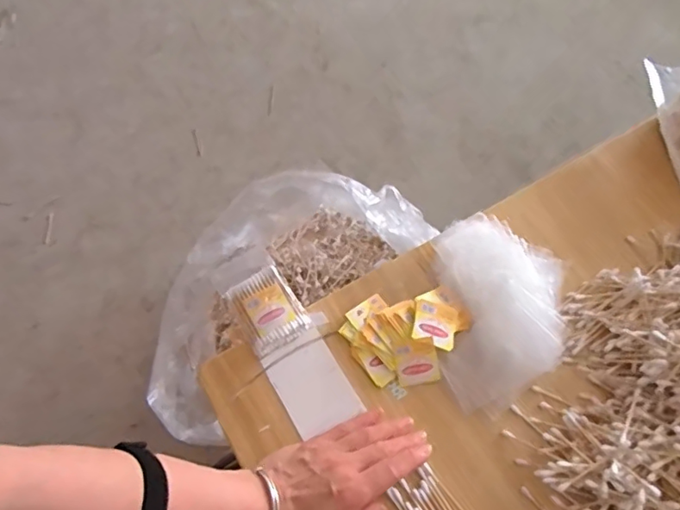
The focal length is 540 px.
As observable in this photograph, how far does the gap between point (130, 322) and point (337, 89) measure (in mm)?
690

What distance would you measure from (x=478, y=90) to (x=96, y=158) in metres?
0.919

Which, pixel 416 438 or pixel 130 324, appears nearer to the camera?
pixel 416 438

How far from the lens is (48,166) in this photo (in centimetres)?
122.1

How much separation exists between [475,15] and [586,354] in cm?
115.7

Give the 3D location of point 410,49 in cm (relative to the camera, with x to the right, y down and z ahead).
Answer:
(17.7, -51.8, 137.3)

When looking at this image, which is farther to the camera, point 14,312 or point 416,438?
point 14,312

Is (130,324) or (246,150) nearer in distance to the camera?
(130,324)

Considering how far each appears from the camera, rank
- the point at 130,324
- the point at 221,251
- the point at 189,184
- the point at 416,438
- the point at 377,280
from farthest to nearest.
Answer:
the point at 189,184, the point at 130,324, the point at 221,251, the point at 377,280, the point at 416,438

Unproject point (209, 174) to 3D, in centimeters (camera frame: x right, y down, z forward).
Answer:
(-30.2, -18.6, 123.8)

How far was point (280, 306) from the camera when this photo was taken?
508 millimetres

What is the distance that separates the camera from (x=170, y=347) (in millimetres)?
889

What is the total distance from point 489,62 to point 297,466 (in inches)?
47.17

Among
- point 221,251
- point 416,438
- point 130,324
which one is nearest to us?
point 416,438

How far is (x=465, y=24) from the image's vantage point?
4.617ft

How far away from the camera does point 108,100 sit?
1.285 meters

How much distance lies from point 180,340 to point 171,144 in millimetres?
549

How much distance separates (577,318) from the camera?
0.525 metres

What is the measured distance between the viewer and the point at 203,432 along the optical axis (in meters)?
0.812

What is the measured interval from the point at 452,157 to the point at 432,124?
10.1 centimetres

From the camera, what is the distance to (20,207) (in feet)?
3.819

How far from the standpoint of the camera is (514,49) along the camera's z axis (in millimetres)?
1360

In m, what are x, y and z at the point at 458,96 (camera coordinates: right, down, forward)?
(0.281, -0.377, 1.306)
